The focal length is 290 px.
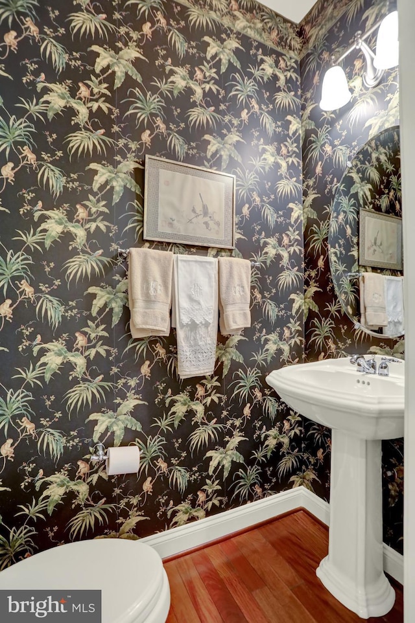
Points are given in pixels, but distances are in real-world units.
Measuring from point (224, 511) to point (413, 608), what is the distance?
125 cm

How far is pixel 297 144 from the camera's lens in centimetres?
180

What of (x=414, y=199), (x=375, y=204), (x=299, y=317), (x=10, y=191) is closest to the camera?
(x=414, y=199)

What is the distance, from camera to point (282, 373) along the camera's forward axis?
136cm

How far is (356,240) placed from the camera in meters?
1.48

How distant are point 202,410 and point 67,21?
6.07 feet

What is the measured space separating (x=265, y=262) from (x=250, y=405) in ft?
2.65

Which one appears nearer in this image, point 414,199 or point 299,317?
point 414,199

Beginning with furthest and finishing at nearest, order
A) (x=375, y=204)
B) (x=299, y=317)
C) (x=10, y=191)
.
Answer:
(x=299, y=317), (x=375, y=204), (x=10, y=191)

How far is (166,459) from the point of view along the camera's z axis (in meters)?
1.41

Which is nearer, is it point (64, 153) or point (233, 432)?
point (64, 153)

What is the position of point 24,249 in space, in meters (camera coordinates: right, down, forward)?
(-0.73, -0.25, 1.18)

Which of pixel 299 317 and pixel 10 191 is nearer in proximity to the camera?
pixel 10 191

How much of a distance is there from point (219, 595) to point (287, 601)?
10.9 inches

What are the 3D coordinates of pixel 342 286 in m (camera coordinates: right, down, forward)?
(0.71, -0.13, 1.54)

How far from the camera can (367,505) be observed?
1.16m

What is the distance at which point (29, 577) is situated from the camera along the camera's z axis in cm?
91

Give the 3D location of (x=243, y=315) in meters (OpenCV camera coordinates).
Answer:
(0.19, 0.02, 1.51)

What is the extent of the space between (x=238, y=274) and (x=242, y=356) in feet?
1.48

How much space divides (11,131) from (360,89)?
1623 millimetres

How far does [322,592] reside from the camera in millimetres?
1229

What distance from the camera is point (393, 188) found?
4.30 ft

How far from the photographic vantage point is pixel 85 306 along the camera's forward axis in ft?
4.17
